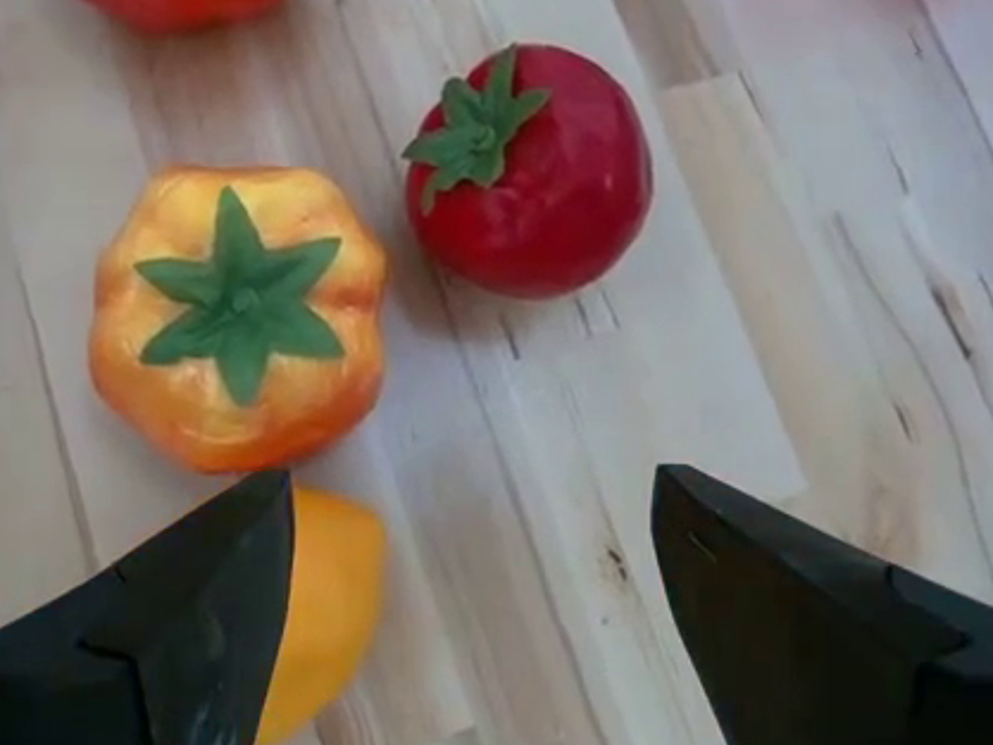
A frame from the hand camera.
Prompt: If the red fruit located at (527, 186) tows the yellow fruit located at (341, 536) behind it, which way is the pair heading in the image, right or left?
A. right
B. left
Response: A. right

Prompt: Is it wrong to say that the yellow fruit located at (341, 536) sits left of the red fruit located at (527, 186) from the camera's point of view?
A. no
B. yes
Response: A. no

